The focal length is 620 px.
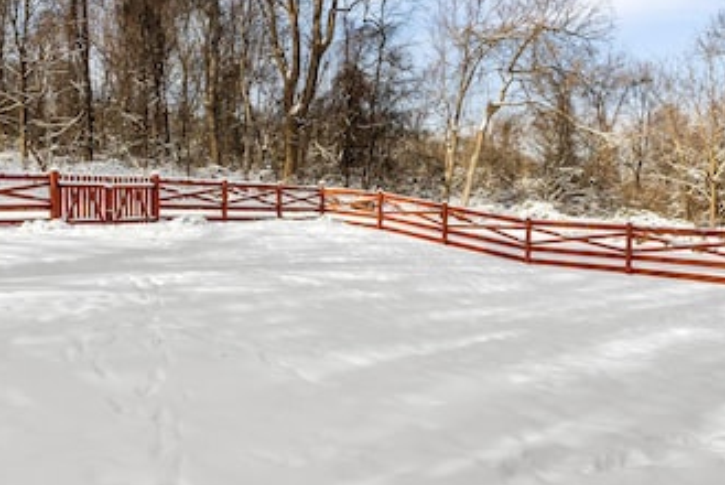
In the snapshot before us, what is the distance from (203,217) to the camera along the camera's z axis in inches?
636

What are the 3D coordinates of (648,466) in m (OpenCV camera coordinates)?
(1.83, 1.45, 4.45)

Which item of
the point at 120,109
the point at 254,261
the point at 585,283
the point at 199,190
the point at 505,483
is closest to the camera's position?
the point at 505,483

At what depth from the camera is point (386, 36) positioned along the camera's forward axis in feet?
117

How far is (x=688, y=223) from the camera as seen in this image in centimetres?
2730

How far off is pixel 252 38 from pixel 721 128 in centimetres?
2178

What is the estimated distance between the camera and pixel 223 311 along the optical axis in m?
6.80

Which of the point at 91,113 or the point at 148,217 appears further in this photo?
the point at 91,113

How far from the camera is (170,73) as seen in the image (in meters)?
31.5

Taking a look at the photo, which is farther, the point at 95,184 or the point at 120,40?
the point at 120,40

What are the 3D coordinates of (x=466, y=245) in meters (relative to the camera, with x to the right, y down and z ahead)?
(2.36, 0.04, 15.40)

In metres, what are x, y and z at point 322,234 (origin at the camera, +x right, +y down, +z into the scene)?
(-1.06, -0.21, 14.99)

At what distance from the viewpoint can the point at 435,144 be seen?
41485 millimetres

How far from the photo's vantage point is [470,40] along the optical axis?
2780cm

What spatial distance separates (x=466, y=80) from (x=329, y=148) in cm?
830

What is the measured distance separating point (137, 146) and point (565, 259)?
20.8 meters

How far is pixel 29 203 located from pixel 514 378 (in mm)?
12195

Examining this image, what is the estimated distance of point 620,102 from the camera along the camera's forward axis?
4114 centimetres

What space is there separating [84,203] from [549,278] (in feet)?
34.0

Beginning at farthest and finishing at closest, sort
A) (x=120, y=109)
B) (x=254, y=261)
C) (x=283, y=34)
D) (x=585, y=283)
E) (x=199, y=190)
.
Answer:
(x=283, y=34) > (x=120, y=109) > (x=199, y=190) > (x=585, y=283) > (x=254, y=261)

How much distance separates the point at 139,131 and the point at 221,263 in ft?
71.3

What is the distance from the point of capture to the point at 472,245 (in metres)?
15.4

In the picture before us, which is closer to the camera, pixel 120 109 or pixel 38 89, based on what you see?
pixel 38 89
